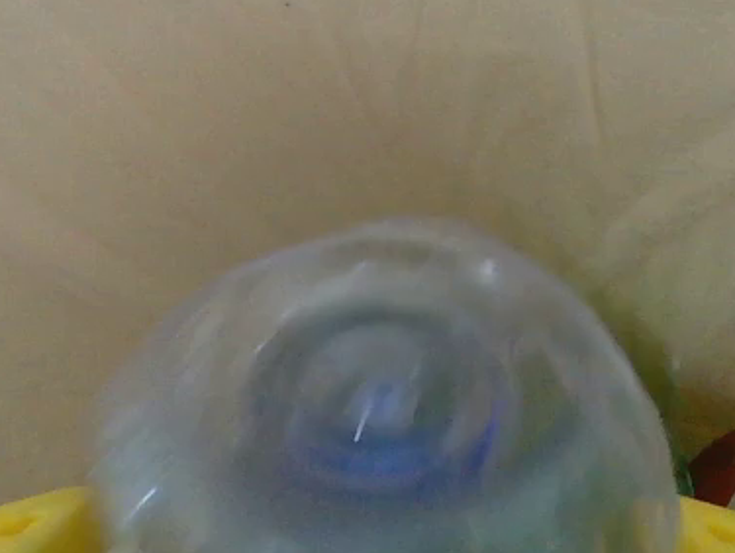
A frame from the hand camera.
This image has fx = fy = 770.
Find the distance between the spot at pixel (69,130) and the camera. Measure in centimetres.
It's roughly 12.4 cm from the lens.
please estimate depth for the spot at pixel (622,295)
Measure in centimetres.
Roughly 20.7 cm.
How far does the camera sit from the spot at pixel (359,57) in centimetres?
It's about 13.2 cm away.
What's the extra depth of the spot at pixel (565,189) beyond the spot at pixel (183,12) in centimetres?
Approximately 5.5 cm.
